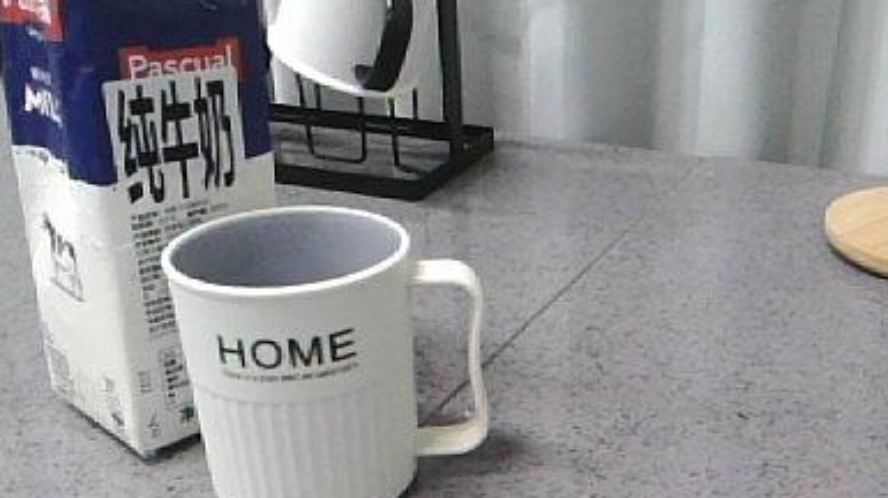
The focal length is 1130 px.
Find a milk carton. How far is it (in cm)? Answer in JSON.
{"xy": [130, 38], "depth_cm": 38.2}
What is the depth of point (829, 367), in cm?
52.5
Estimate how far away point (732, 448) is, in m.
0.46
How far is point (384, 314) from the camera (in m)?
0.38
